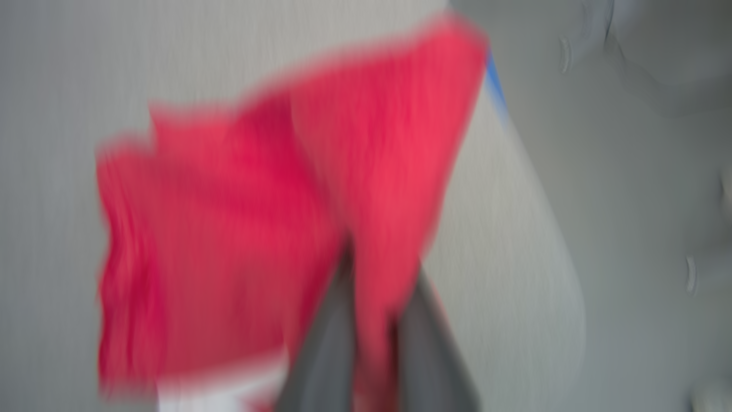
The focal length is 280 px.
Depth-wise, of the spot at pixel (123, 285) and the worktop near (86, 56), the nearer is the spot at pixel (123, 285).
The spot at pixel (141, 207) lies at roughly sixteen centimetres from the camera.
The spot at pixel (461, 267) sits twenty-one centimetres from the camera.
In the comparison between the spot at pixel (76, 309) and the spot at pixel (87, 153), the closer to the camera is the spot at pixel (76, 309).
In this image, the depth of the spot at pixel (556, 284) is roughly twenty-one centimetres.
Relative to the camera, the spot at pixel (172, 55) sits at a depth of twenty-two centimetres.
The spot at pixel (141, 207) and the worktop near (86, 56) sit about fifteen centimetres from each other.
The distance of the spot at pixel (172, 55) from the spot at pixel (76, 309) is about nineteen centimetres.
